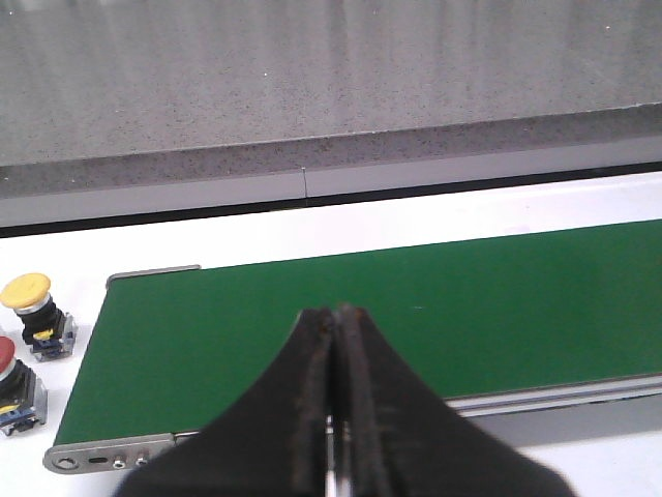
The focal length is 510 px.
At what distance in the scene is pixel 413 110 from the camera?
23.03 inches

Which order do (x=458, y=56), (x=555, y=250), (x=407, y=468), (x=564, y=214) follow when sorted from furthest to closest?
(x=458, y=56)
(x=564, y=214)
(x=555, y=250)
(x=407, y=468)

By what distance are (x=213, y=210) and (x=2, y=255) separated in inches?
9.17

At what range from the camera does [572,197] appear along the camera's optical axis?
1.948 feet

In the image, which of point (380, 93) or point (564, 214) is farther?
point (380, 93)

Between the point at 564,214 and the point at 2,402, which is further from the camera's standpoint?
the point at 564,214

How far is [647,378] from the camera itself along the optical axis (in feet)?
1.08

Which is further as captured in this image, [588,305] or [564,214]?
[564,214]

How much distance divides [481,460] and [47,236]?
0.63m

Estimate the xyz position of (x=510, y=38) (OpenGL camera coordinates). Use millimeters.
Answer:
(260, 272, -744)

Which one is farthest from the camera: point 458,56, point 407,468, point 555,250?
point 458,56

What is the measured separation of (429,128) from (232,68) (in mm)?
316

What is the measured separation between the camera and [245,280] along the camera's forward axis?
0.42 m

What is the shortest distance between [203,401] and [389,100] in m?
0.41

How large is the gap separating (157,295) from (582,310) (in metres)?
0.33

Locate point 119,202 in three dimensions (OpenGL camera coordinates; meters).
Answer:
(-0.246, 0.027, -0.589)

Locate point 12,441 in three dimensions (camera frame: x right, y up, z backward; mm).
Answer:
(-245, -166, -392)

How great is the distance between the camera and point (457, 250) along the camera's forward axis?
433 millimetres

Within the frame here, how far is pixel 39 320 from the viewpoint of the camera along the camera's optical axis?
0.43m

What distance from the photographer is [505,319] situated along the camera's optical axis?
371mm

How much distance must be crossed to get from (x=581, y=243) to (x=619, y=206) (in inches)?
7.54

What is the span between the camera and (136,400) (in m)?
0.34

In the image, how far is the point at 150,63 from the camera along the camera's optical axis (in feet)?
2.45
